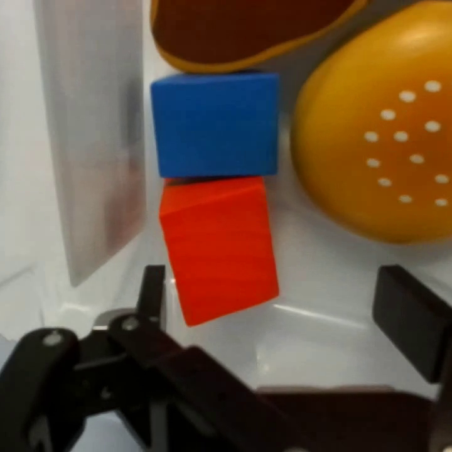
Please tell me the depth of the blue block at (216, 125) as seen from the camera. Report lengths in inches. 5.4 inches
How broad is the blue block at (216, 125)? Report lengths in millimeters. 37 millimeters
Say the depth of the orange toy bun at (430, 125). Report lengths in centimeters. 12.0 centimeters
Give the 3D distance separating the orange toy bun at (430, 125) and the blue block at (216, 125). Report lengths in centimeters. 5.8 centimeters
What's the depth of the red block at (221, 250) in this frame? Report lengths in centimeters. 13.9 centimeters
